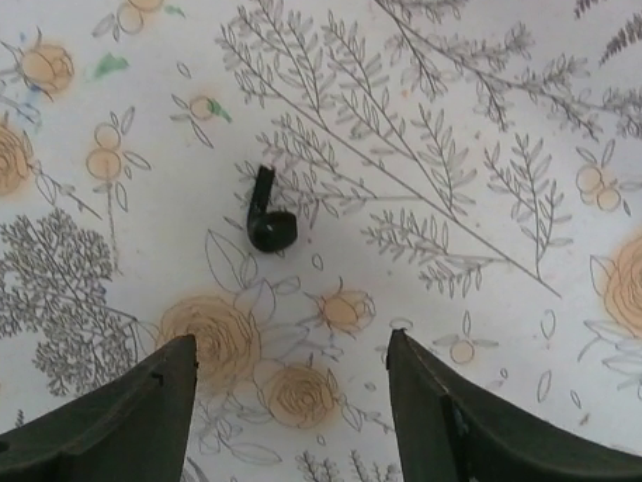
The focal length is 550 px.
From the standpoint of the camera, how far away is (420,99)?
19.9cm

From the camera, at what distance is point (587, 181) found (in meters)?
0.202

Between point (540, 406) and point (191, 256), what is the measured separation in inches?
5.75

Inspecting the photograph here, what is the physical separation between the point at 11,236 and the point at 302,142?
0.382 feet

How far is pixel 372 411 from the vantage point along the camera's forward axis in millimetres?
214

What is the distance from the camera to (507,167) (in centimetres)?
20.2

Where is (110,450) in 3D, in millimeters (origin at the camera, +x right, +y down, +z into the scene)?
(-31, 31, 78)

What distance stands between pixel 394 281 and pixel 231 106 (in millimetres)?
87

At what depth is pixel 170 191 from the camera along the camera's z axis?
0.667 feet

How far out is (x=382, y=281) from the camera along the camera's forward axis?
0.207 metres

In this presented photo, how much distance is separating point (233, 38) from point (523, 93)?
10.3 centimetres

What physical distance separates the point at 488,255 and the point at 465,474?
13.5cm

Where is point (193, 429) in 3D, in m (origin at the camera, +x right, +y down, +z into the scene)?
(-0.051, 0.076, 0.215)

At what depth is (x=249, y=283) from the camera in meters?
0.208

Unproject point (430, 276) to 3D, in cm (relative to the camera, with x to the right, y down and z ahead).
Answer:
(4.1, 1.3, 20.7)

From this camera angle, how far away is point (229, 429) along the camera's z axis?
0.215m

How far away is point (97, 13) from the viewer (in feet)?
0.642

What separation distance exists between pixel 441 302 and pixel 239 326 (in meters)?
0.077
